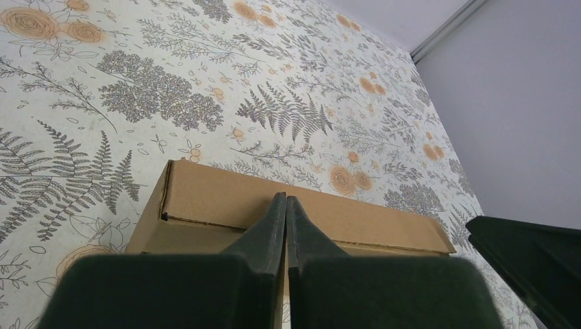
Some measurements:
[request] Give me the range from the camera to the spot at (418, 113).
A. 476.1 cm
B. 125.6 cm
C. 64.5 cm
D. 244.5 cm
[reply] C.
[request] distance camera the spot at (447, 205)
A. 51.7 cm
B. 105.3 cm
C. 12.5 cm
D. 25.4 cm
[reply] A.
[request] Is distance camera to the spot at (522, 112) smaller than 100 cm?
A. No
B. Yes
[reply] B.
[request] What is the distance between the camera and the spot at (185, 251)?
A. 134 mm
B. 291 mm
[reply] A.
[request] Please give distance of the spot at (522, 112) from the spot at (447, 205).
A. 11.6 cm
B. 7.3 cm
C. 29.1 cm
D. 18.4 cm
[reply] C.
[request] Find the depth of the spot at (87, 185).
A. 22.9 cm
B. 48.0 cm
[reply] A.
